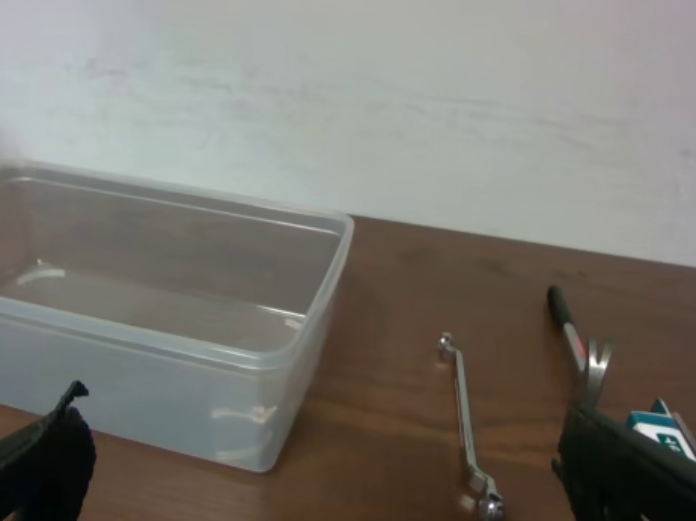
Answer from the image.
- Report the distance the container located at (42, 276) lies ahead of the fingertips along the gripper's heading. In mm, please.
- 333 millimeters along the approach axis.
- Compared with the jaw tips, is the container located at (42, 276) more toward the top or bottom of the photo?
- The container located at (42, 276) is closer to the top edge than the jaw tips.
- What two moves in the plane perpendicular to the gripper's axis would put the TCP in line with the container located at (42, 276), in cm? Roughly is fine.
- Move the gripper 26 centimeters left and 12 centimeters down.
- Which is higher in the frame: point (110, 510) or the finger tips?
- The finger tips are higher in the frame.
